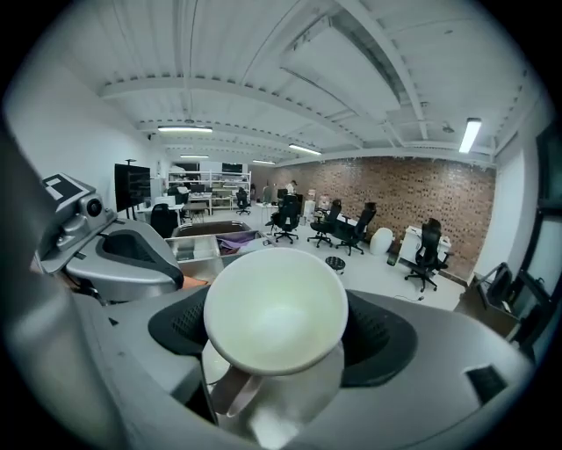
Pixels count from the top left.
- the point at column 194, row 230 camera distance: 77.2 cm
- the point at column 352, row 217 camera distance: 376.8 cm
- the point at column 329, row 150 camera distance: 412.0 cm
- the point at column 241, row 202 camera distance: 541.8 cm
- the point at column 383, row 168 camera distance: 280.7 cm
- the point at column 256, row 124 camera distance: 290.9 cm
